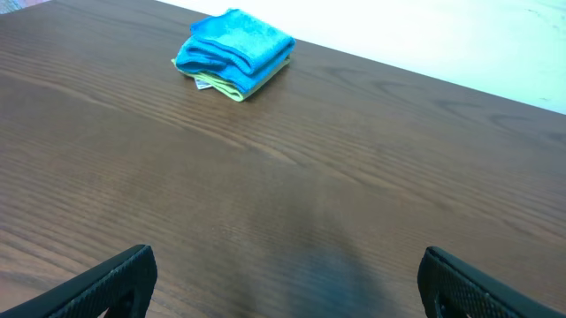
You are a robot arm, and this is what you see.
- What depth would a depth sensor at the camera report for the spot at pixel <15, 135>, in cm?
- Close to 28.2 centimeters.
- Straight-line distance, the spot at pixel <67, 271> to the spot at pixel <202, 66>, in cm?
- Straight line: 26.1 centimeters.
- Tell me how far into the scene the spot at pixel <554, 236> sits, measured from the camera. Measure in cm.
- Roughly 31.5 centimeters.
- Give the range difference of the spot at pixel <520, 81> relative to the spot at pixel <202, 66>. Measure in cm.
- 17.8 centimeters.
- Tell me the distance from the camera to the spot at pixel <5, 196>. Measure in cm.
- The spot at pixel <5, 196> sits about 23.6 centimeters away.
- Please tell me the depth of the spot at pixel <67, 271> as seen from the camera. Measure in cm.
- I'd estimate 20.5 centimeters.
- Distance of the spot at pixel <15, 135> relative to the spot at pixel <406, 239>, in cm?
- 39.9 centimeters or so.
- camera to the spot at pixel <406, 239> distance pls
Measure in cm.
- Looks like 27.7 centimeters.
